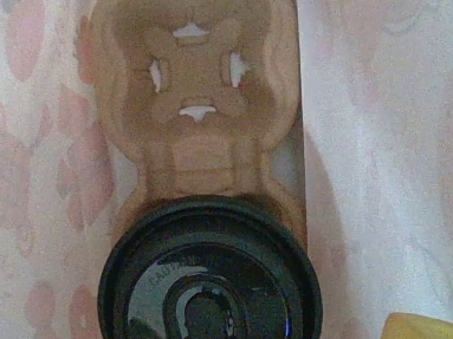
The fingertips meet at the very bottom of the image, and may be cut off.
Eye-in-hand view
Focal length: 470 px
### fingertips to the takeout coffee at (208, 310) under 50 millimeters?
No

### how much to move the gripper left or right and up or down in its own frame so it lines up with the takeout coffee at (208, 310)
Right: 16 millimeters, down: 52 millimeters

